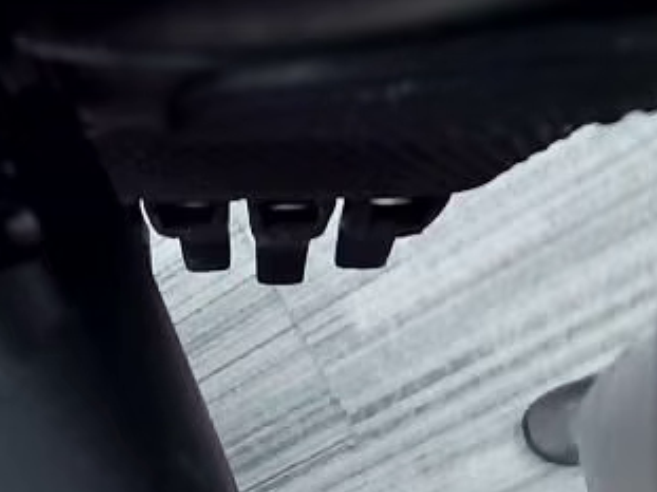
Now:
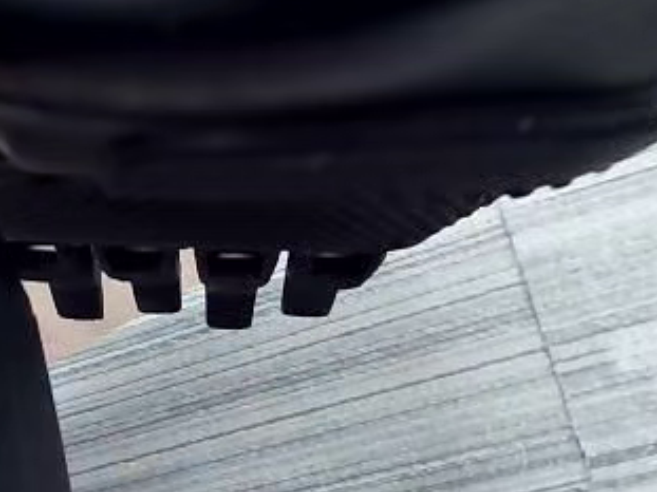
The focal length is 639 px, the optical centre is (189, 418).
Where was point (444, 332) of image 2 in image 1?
[210, 330]
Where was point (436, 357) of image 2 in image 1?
[210, 354]
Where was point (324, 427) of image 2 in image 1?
hidden
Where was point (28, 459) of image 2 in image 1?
on the gripper
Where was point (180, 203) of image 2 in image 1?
on the gripper
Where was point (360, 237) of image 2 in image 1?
on the gripper
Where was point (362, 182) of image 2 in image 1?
on the gripper
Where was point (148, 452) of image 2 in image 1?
out of view
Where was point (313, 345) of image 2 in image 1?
hidden
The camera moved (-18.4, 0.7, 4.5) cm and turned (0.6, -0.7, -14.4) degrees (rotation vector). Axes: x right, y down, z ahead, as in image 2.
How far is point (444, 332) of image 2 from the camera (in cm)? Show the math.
Match in image 1: (210, 330)
Lens distortion: small
Without the rotation = (210, 330) rotated by (-0.6, 0.7, 14.4) degrees = (238, 346)
Parallax in x = 238 − 444 = -206 px
Pixels from centre = 238 − 189 = 49 px
Depth = (focal length × move right − pixels from centre × move ahead) ÷ parallax = (639 × (-18.4) − 49 × 4.5) ÷ (-206) = (-11757.6 − 220.5) ÷ (-206) = -11978.1 ÷ (-206) = 58.1 cm
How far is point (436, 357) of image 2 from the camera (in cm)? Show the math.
Match in image 1: (210, 354)
Lens distortion: small
Without the rotation = (210, 354) rotated by (-0.6, 0.7, 14.4) degrees = (232, 369)
Parallax in x = 232 − 436 = -204 px
Pixels from centre = 232 − 189 = 43 px
Depth = (focal length × move right − pixels from centre × move ahead) ÷ parallax = (639 × (-18.4) − 43 × 4.5) ÷ (-204) = (-11757.6 − 193.5) ÷ (-204) = -11951.1 ÷ (-204) = 58.6 cm
